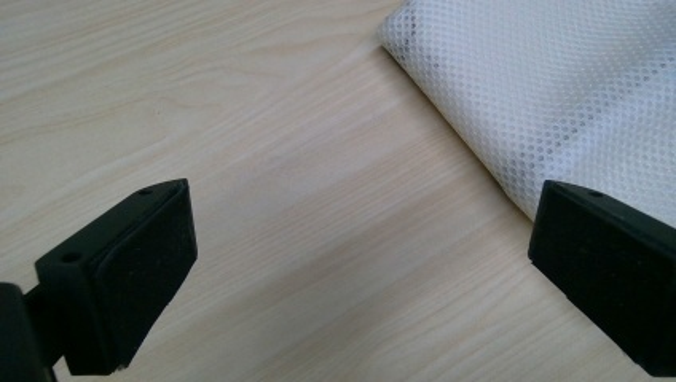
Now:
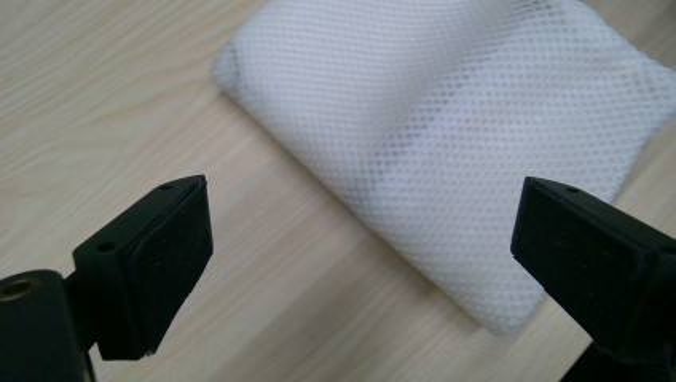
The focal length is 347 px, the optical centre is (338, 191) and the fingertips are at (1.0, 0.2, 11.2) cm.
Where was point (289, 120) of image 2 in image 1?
[451, 86]
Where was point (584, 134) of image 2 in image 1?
out of view
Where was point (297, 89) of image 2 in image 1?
[469, 58]
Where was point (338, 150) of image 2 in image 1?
[498, 123]
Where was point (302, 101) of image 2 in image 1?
[469, 70]
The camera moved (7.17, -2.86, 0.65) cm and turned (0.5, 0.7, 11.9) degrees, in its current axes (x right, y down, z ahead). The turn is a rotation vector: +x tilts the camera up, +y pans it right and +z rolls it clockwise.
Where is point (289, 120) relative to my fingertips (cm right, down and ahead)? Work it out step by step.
In image 1: (451, 86)
Lens distortion: small
Without the rotation = (451, 86) rotated by (-0.5, -0.7, -11.9) degrees = (422, 69)
Shift in x = 422 - 289 = 133 px
Pixels from centre = 422 - 338 = 84 px
Depth = (focal length · move right - pixels from centre · move ahead) / shift = (347 · 7.17 - 84 · 0.65) / 133 = (2487.99 - 54.6) / 133 = 2433.39 / 133 = 18.3 cm
Right of the camera = (x - centre x) · depth / focal length = (289 - 338) · 18.3 / 347 = -2.6 cm
Down from the camera = (y - centre y) · depth / focal length = (120 - 191) · 18.3 / 347 = -3.7 cm
From the fingertips = (right, down, depth) - fingertips = (-2.6, -3.7, 18.3) - (1.0, 0.2, 11.2) = (-3.6, -3.9, 7.1) cm
Would the fingertips close on that exact spot? no
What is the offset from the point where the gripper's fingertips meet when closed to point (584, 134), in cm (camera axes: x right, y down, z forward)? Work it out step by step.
In image 1: out of view, so can't triangulate
Depth by eye ≈ 16.8 cm
Right of the camera = (x - centre x) · depth / focal length = (584 - 338) · 16.8 / 347 = 11.9 cm
Down from the camera = (y - centre y) · depth / focal length = (134 - 191) · 16.8 / 347 = -2.8 cm
From the fingertips = (right, down, depth) - fingertips = (11.9, -2.8, 16.8) - (1.0, 0.2, 11.2) = (10.9, -3.0, 5.6) cm
Would the fingertips close on that exact spot? no
